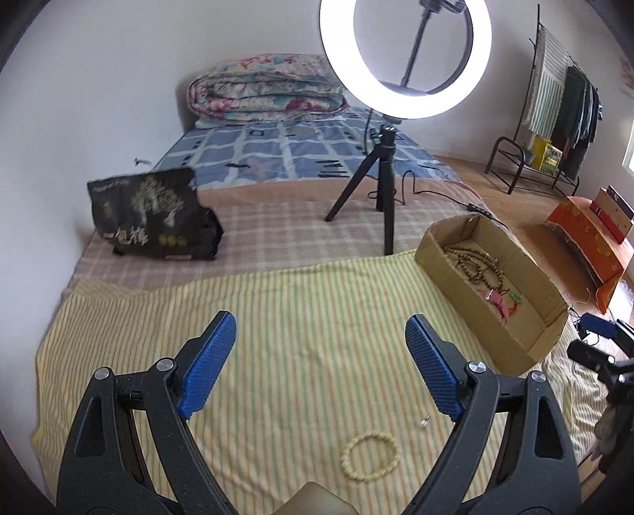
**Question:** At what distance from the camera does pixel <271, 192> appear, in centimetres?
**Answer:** ~49.6cm

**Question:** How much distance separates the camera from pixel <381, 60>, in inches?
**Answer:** ~46.5in

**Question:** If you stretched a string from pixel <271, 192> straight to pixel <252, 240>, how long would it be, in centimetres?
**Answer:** ~15.1cm

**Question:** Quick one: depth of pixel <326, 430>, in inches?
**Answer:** ~7.7in

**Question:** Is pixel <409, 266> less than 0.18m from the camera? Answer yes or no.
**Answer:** no

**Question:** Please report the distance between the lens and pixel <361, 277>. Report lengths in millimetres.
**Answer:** ~342mm

